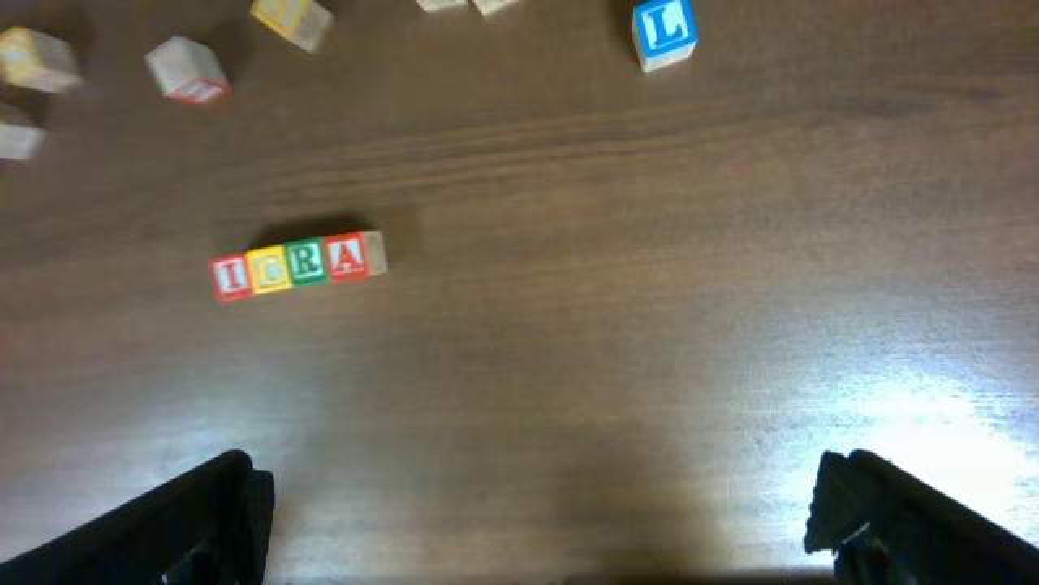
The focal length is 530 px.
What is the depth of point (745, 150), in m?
0.33
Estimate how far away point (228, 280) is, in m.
0.38
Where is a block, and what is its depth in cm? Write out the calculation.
Position in the image: (666, 33)
Endpoints: (636, 39), (695, 24)
Size in the image = sqrt((695 - 636)^2 + (39 - 24)^2) = 61 px
True size: about 3.4 cm
Depth = focal length * true size / size in the image = 530 * 3.4 / 61 = 29.5 cm
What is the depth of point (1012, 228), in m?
0.31
